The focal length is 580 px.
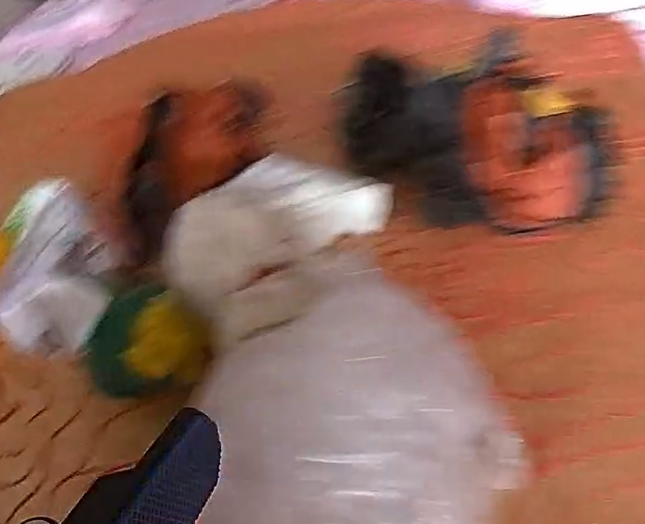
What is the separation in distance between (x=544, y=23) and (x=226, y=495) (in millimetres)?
403

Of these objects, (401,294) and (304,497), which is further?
(401,294)

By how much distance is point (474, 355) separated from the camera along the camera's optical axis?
0.200 m

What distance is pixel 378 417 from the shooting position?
126 millimetres

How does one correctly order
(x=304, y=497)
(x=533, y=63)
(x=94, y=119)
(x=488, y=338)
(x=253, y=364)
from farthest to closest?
(x=94, y=119)
(x=533, y=63)
(x=488, y=338)
(x=253, y=364)
(x=304, y=497)

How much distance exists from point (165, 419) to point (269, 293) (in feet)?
0.220

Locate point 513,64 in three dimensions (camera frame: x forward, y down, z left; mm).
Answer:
(201, -75, -70)

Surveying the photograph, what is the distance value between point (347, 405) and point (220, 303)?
80 mm

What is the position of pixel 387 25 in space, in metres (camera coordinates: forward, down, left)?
(0.434, -0.188, -0.046)

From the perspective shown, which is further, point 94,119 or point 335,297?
point 94,119

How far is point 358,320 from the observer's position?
14.2 cm

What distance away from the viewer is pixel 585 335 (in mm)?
193

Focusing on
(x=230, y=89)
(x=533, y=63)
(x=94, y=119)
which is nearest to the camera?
(x=230, y=89)

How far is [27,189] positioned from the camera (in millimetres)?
368

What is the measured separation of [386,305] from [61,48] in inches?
47.59

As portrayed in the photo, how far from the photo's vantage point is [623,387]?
6.85 inches

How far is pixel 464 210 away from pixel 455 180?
0.019 m

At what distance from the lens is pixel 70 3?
1.205 meters

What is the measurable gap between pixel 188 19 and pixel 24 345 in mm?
981

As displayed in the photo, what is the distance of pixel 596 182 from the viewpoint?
218mm

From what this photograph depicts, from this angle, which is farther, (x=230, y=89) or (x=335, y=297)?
(x=230, y=89)

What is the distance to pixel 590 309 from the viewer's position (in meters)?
0.200

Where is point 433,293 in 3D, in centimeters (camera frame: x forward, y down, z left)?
(22.6, 1.2, -4.4)
